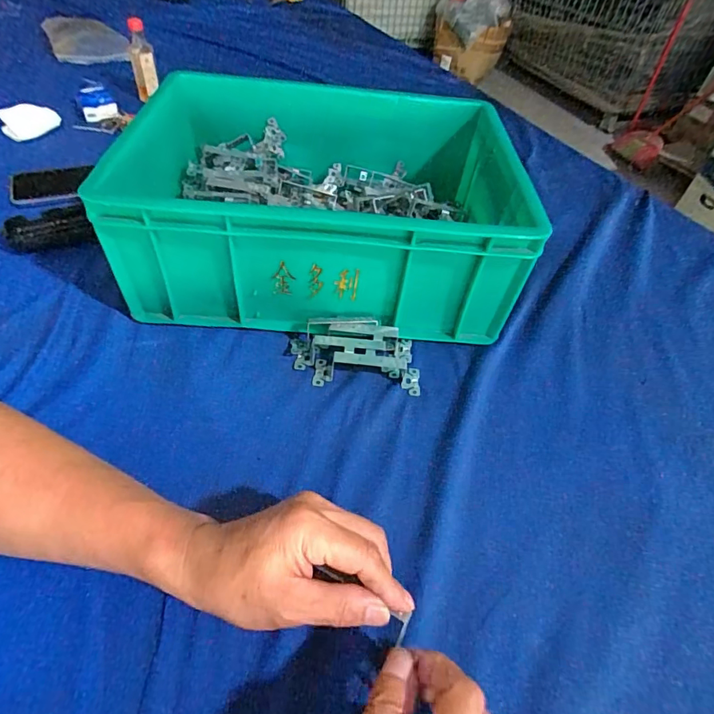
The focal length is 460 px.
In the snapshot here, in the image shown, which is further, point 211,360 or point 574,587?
point 211,360

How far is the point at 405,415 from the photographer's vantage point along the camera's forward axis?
0.433 meters

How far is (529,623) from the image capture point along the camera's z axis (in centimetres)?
32.0

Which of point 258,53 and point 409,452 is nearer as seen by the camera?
point 409,452

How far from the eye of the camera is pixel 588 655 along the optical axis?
12.16 inches

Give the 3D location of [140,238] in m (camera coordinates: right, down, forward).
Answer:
(-0.192, -0.104, 0.403)

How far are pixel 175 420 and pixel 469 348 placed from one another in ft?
0.999

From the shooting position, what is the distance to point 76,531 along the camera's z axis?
0.291m

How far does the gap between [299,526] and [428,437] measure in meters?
0.182

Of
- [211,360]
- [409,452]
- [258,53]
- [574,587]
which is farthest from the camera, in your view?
[258,53]

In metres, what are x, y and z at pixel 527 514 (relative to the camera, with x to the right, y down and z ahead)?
(0.143, 0.132, 0.380)

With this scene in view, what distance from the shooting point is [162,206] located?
1.211 feet

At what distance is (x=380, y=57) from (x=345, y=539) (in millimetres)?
1361

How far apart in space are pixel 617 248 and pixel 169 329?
1.954 feet

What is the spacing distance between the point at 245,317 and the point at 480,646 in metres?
0.354

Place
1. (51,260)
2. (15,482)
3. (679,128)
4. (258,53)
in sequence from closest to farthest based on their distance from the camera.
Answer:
1. (15,482)
2. (51,260)
3. (258,53)
4. (679,128)

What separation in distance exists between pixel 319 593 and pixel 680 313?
547 mm

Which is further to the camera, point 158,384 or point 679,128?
point 679,128

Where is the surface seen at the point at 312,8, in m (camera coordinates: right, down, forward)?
(-0.126, -0.974, 1.272)

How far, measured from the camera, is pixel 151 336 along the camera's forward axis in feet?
1.532

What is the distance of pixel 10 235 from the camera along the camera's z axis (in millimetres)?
529

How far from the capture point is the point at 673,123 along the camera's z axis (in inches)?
89.07

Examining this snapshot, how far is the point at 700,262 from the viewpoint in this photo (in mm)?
640
